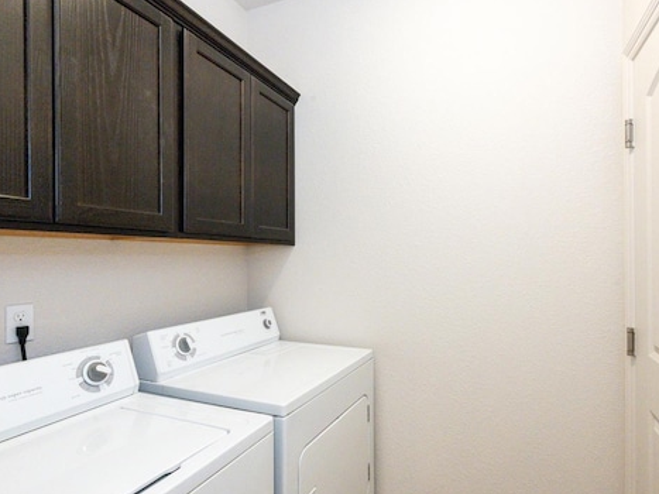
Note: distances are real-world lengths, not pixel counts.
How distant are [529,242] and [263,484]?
4.52 feet

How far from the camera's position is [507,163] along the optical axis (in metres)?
1.60

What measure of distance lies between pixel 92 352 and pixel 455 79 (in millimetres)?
1841

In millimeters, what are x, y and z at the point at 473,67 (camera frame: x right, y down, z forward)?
(677, -831, 1683)

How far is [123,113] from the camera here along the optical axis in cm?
119

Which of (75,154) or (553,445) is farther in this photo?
(553,445)

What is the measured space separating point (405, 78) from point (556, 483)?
6.50 ft

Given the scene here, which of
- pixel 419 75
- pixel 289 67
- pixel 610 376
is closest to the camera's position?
pixel 610 376

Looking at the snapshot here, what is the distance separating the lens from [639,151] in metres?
1.26

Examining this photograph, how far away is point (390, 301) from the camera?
182 cm

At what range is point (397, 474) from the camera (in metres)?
1.77

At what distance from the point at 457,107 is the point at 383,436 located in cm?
166

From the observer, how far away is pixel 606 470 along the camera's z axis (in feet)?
4.54

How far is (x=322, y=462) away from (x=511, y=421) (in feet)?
2.89

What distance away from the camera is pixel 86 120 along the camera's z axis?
108 centimetres

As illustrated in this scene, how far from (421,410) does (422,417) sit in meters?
0.03

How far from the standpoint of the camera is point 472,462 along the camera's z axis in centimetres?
162

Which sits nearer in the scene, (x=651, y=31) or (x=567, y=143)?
(x=651, y=31)

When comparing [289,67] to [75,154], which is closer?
[75,154]

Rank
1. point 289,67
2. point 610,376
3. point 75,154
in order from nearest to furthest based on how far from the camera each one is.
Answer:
point 75,154 → point 610,376 → point 289,67

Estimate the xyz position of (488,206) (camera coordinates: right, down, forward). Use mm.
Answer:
(738, -181, 1629)

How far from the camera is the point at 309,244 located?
2.03 meters

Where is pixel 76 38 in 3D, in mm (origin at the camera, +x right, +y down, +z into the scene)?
(-670, -556, 1070)
